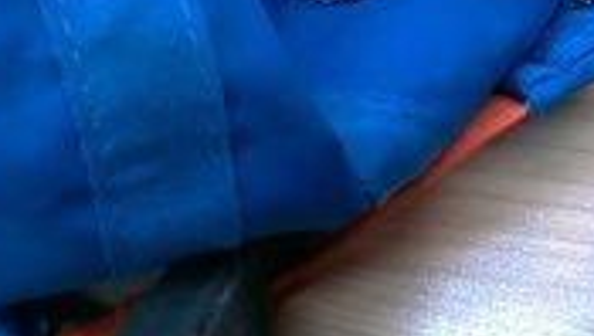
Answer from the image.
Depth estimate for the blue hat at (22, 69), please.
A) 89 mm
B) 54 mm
A
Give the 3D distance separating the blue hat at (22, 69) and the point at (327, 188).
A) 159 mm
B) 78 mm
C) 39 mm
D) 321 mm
C
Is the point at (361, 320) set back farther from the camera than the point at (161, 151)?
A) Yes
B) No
A
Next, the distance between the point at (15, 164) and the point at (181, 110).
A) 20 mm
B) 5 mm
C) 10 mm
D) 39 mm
A
